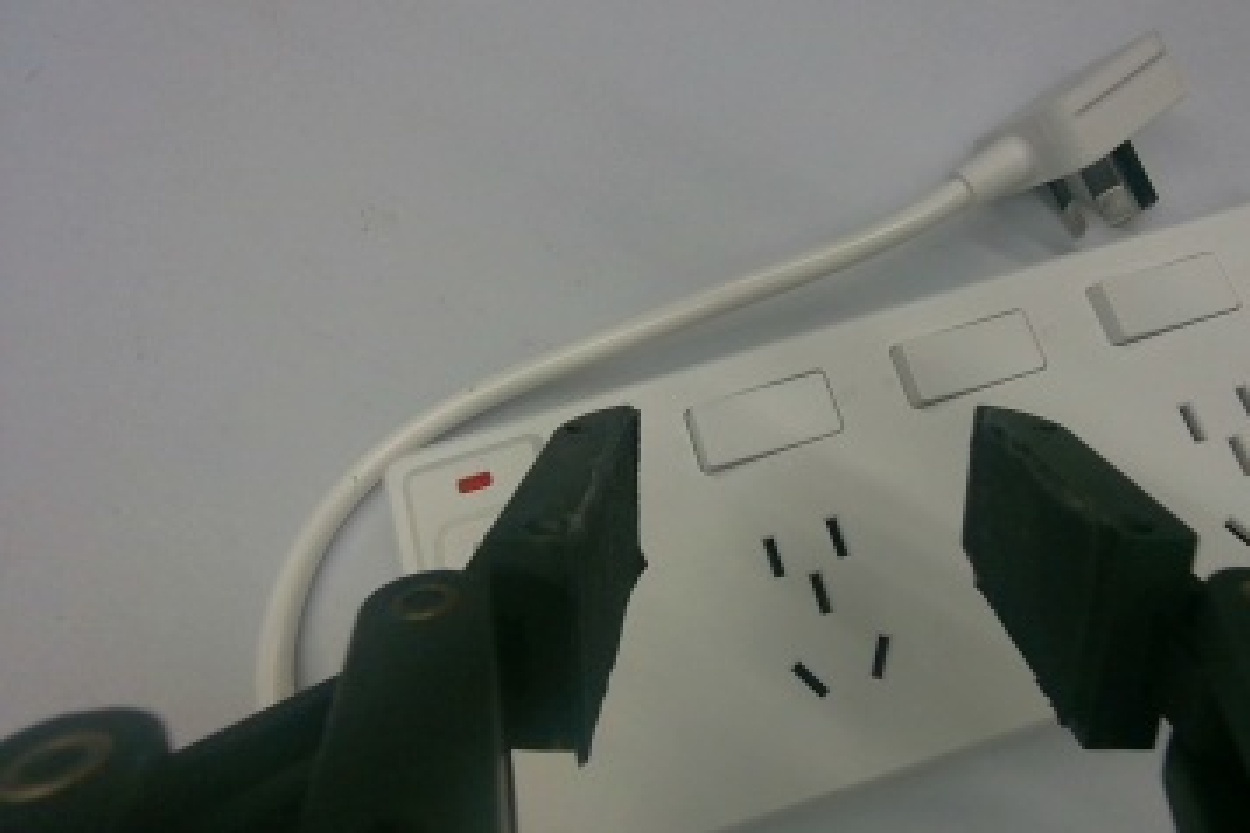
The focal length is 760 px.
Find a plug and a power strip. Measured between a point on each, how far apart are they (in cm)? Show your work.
Plug: pixel (1062, 148), depth ≈ 16.3 cm
Power strip: pixel (1216, 341), depth ≈ 15.5 cm
Difference in the image plane ≈ 5.1 cm
Depth difference = 16.3 - 15.5 = 0.8 cm
Straight-line distance = sqrt(difference in the image plane^2 + depth difference^2) = sqrt(5.1^2 + 0.8^2) = 5.2 cm
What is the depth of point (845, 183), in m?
0.196
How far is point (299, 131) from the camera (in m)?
0.205
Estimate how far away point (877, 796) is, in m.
0.156
